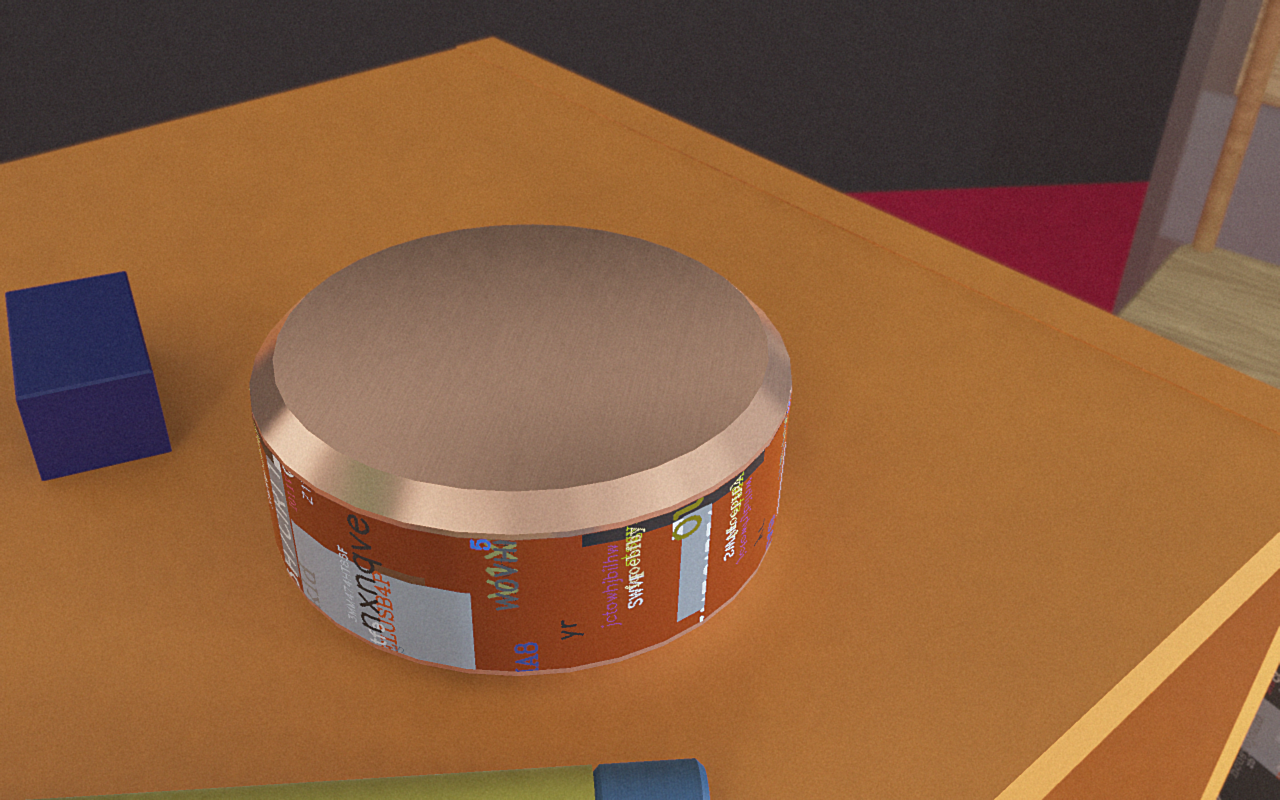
> Along the viewing direction, how far away is the block at x=83, y=375?
213mm
> Please give distance of the can at x=522, y=446 from the block at x=83, y=375.
90mm
> which is deeper the spot at x=1130, y=312 or the can at x=522, y=446
the spot at x=1130, y=312
> What is the direct line distance between the spot at x=1209, y=231 and the spot at x=1263, y=714?
1410mm
